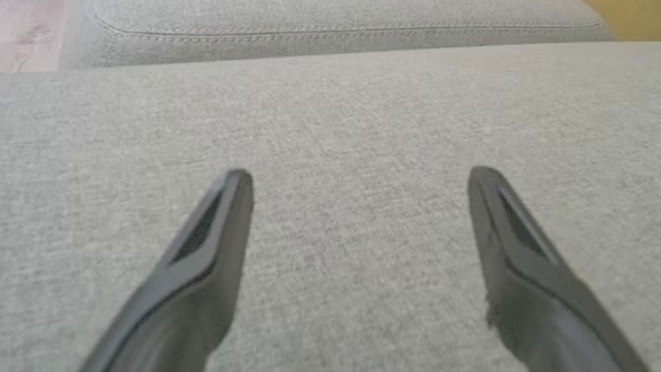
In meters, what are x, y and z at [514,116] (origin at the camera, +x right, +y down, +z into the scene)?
(0.073, -0.028, 0.214)

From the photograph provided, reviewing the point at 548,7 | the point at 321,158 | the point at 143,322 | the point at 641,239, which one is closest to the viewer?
the point at 143,322

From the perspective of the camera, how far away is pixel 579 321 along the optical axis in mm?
70

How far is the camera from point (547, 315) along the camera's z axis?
7.4cm

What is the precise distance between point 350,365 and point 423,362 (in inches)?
0.58

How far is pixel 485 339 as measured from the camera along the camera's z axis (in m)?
0.118

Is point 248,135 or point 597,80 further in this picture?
point 597,80

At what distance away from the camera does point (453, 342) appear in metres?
0.117

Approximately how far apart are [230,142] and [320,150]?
30 millimetres

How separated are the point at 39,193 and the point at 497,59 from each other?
0.238 m

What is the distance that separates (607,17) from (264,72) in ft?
1.808

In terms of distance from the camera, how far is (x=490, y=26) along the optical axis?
51.6cm

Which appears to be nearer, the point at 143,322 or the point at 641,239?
the point at 143,322

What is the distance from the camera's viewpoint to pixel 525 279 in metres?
0.077

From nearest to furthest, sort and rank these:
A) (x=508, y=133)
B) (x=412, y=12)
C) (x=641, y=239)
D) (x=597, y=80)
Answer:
(x=641, y=239), (x=508, y=133), (x=597, y=80), (x=412, y=12)

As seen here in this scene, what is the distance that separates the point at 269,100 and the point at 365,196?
0.079m

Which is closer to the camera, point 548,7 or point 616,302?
point 616,302

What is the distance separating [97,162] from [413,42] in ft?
1.239

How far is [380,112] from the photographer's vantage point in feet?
0.696

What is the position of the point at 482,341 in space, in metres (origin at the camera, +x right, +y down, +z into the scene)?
(0.032, 0.033, 0.118)

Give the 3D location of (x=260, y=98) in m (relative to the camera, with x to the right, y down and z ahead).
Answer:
(-0.028, -0.035, 0.222)

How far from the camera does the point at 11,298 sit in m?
0.121

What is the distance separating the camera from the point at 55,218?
0.476 ft
